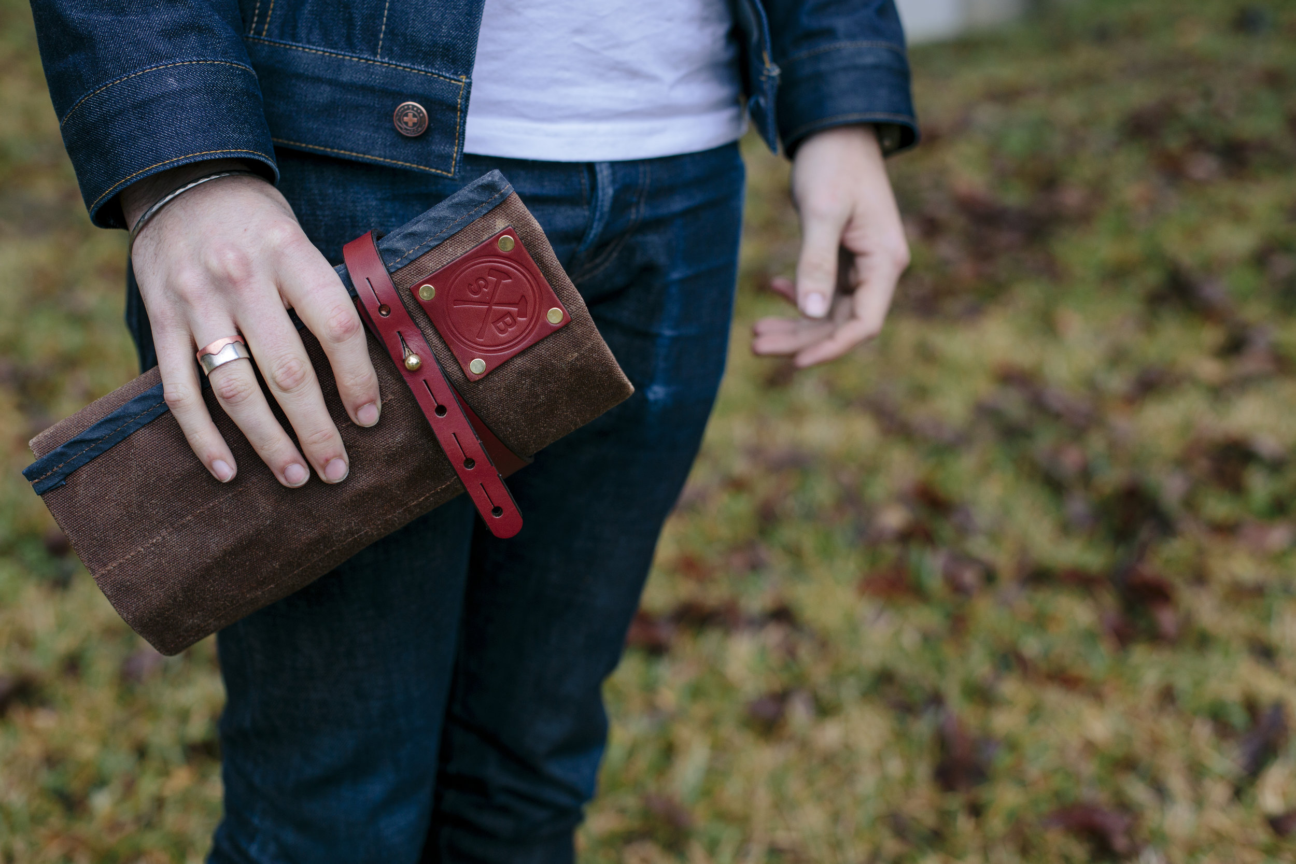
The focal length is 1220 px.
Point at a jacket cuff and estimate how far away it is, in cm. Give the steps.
Pixel: (164, 127)
Endpoints: (70, 156), (259, 96)
Size in pixels = sqrt((259 - 70)^2 + (156 - 96)^2) = 198 px
Physical size ≈ 10.4 cm
Distance from the camera = focal length * physical size / size in pixels = 1220 * 10.4 / 198 = 64.1 cm
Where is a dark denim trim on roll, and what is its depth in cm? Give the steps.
Pixel: (392, 257)
Endpoints: (30, 478), (504, 179)
Size in pixels = sqrt((504 - 30)^2 + (478 - 179)^2) = 560 px
Physical size ≈ 30.8 cm
Distance from the camera = focal length * physical size / size in pixels = 1220 * 30.8 / 560 = 67.1 cm
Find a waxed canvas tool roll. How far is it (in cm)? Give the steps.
Pixel: (306, 528)
Endpoints: (88, 565), (586, 311)
Size in pixels = sqrt((586 - 88)^2 + (565 - 311)^2) = 559 px
Physical size ≈ 31.0 cm
Distance from the camera = focal length * physical size / size in pixels = 1220 * 31.0 / 559 = 67.7 cm
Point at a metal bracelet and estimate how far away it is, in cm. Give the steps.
Pixel: (178, 195)
Endpoints: (126, 246), (245, 169)
Size in pixels = sqrt((245 - 126)^2 + (246 - 169)^2) = 142 px
Physical size ≈ 7.5 cm
Distance from the camera = focal length * physical size / size in pixels = 1220 * 7.5 / 142 = 64.4 cm
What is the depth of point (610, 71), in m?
0.748
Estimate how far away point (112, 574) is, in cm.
66.4
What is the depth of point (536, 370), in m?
0.693
